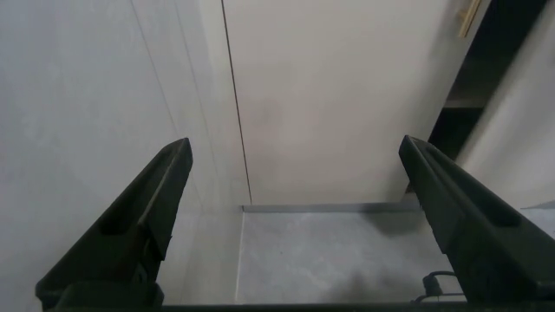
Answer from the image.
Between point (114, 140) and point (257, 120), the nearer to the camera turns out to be point (114, 140).
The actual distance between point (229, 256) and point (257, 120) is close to 0.281m.
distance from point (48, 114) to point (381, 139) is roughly 0.522m
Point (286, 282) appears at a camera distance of 0.662m.
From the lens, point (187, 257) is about 0.330m away.
